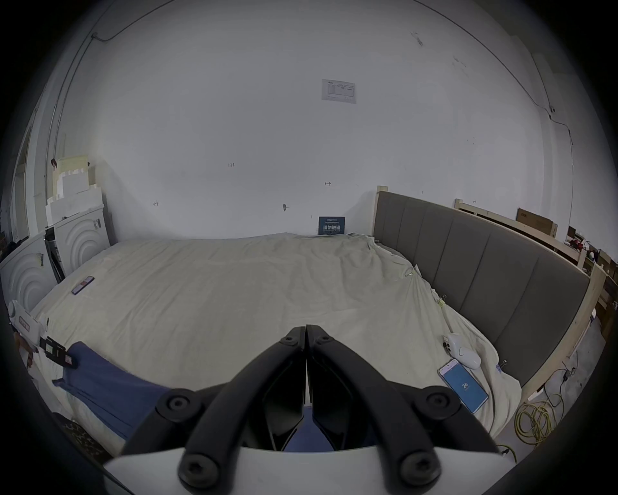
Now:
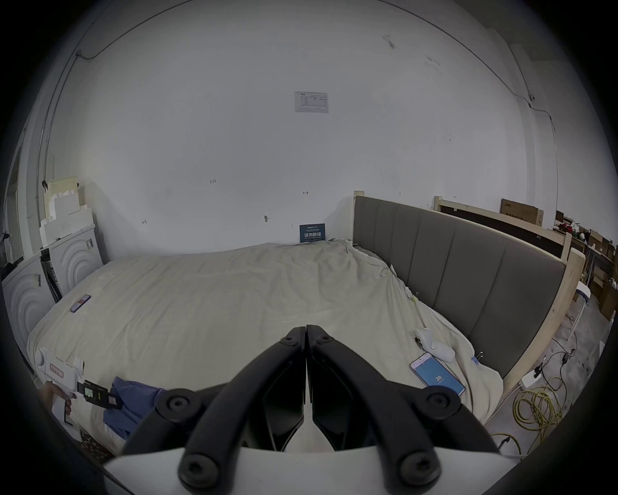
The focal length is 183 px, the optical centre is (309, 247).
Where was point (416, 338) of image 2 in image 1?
[445, 343]
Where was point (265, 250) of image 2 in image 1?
[282, 240]
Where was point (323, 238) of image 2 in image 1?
[342, 231]
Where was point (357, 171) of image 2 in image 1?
[381, 166]
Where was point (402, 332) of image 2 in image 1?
[430, 336]
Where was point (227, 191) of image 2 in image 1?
[245, 176]
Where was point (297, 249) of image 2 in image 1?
[316, 241]
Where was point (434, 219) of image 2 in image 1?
[469, 221]
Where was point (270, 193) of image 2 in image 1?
[291, 181]
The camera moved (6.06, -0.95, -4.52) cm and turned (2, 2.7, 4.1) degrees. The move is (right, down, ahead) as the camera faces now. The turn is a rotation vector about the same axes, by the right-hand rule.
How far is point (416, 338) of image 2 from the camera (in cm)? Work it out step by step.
Match in image 1: (445, 343)
Lens distortion: too large to triangulate
Estimated depth ≈ 39.8 cm
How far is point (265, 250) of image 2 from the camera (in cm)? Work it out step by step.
Match in image 1: (282, 240)
Lens distortion: small
Corrected for the turn = (282, 240) rotated by (-2, -2.7, -4.1) degrees = (273, 249)
Parallax in x = 273 - 265 = 8 px, too small to triangulate
Estimated depth ≈ 109.7 cm
